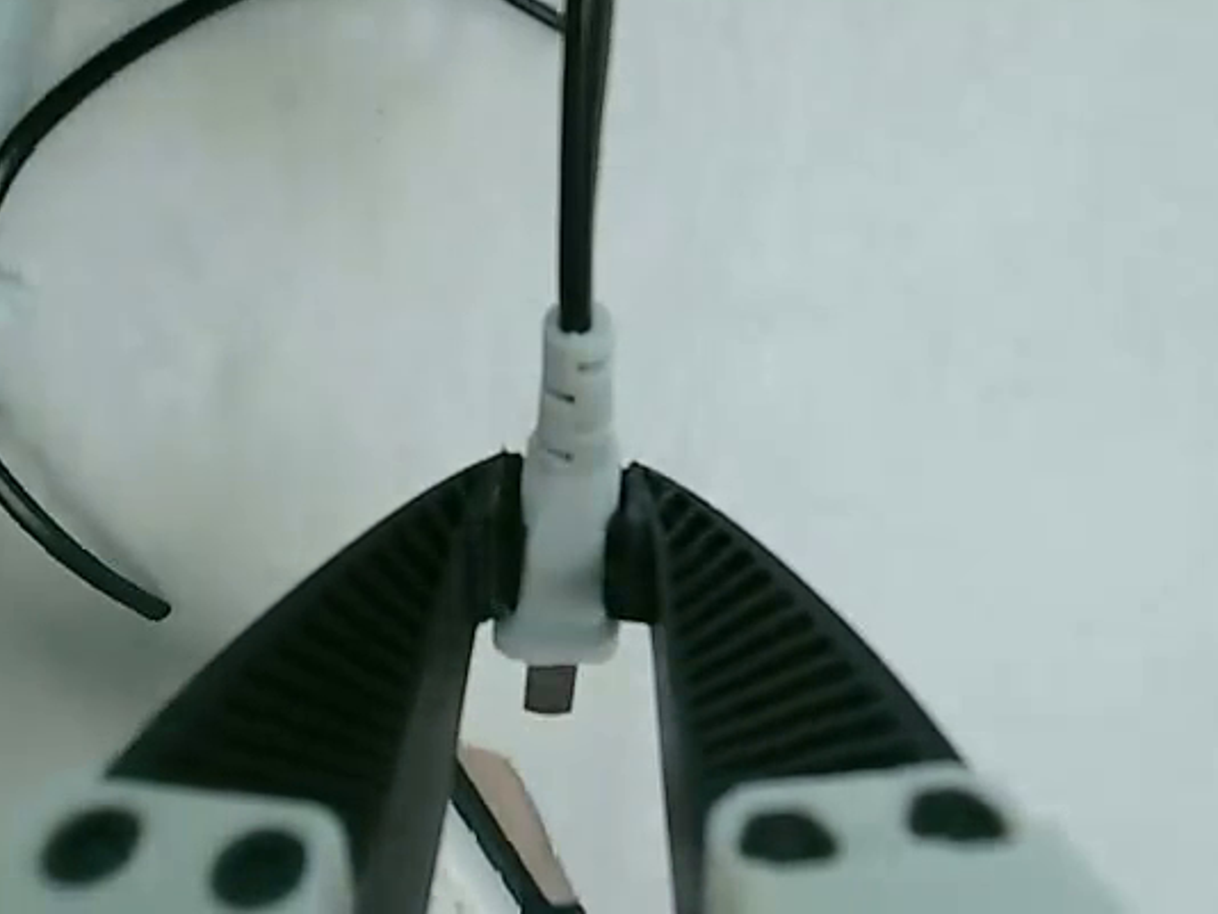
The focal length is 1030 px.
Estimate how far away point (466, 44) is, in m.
0.194
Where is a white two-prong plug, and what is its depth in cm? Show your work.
Position in the image: (575, 404)
Edges: (520, 484), (618, 487)
Span in pixels = sqrt((618 - 520)**2 + (487 - 484)**2) = 98 px
True span ~ 1.2 cm
Distance from the camera = focal length * true span / span in pixels = 1030 * 1.2 / 98 = 12.6 cm
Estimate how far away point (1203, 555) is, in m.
0.239
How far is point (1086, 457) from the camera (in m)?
0.229
